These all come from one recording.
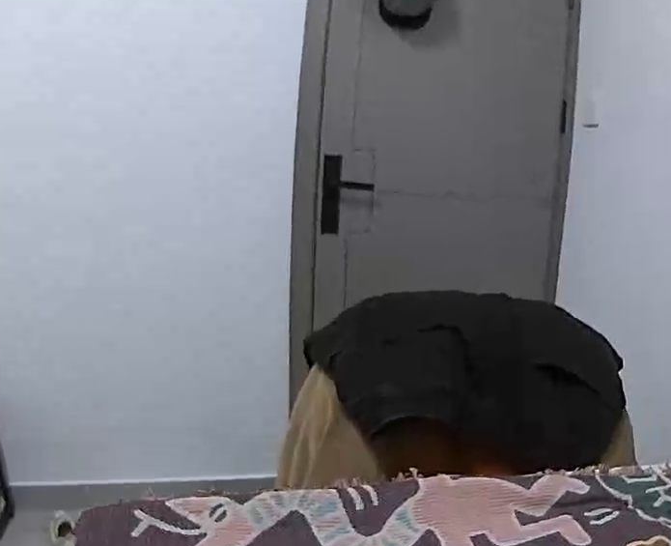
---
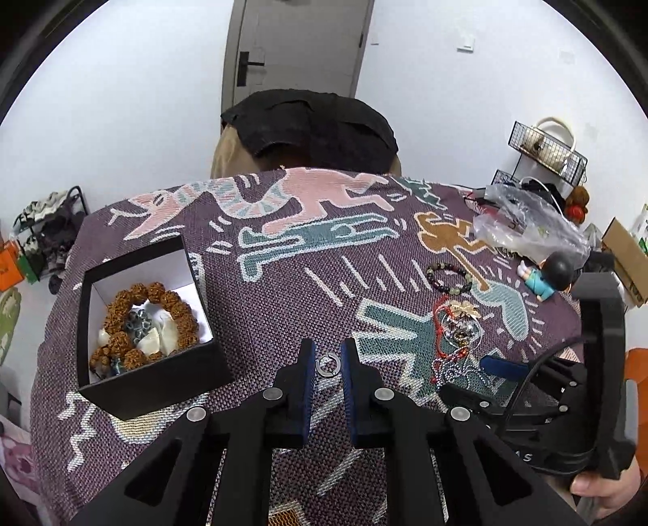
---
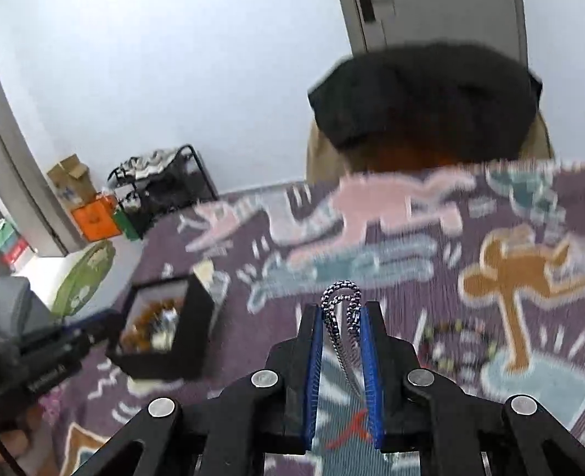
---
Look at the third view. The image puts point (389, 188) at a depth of 0.48 meters.
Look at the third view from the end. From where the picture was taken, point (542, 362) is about 0.84 meters away.
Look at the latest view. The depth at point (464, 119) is 0.55 meters.
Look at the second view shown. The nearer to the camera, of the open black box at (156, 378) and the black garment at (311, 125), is the open black box.
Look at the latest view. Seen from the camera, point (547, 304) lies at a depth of 0.27 meters.
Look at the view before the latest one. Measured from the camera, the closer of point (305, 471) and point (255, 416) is point (255, 416).
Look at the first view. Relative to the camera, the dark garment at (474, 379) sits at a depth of 0.84 meters.
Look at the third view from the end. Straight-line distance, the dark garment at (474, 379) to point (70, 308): 1.35 meters.
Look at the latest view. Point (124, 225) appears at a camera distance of 2.24 meters.
